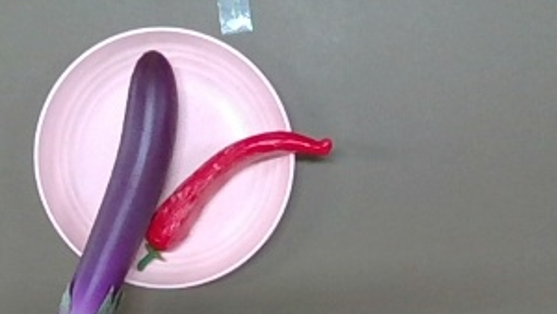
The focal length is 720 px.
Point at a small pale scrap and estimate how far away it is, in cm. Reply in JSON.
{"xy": [231, 4], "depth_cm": 55.1}
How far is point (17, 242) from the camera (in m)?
0.57
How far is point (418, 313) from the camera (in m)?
0.58
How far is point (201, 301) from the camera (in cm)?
58.0
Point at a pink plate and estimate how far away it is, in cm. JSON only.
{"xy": [231, 103], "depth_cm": 55.3}
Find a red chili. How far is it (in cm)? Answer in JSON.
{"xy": [173, 222], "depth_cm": 54.2}
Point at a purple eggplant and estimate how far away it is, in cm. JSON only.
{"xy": [90, 301], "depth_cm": 51.3}
